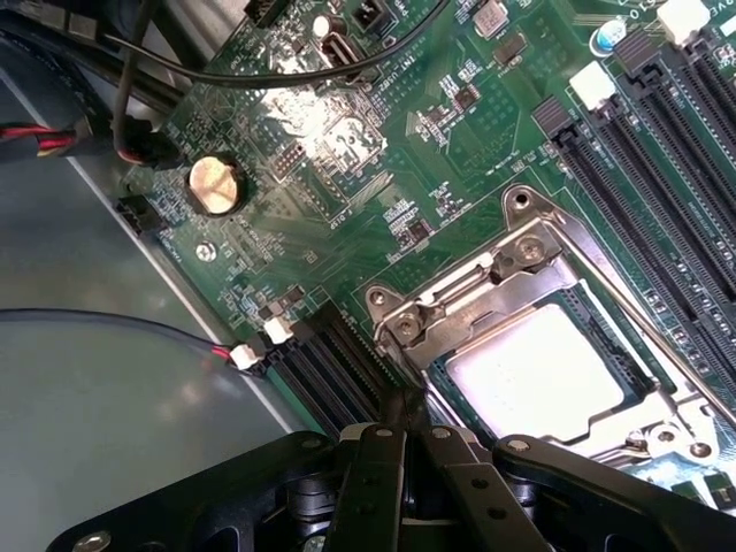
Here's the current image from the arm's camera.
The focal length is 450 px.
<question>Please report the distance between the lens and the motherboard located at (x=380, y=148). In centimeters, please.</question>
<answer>14.1 cm</answer>
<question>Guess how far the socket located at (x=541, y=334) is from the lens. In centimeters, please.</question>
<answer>13.5 cm</answer>
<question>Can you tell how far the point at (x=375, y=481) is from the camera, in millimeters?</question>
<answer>88 mm</answer>
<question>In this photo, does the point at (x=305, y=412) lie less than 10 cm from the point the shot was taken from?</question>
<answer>nope</answer>
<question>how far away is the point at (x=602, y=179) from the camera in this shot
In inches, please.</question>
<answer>4.8 in</answer>
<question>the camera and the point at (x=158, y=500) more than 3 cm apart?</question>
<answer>yep</answer>
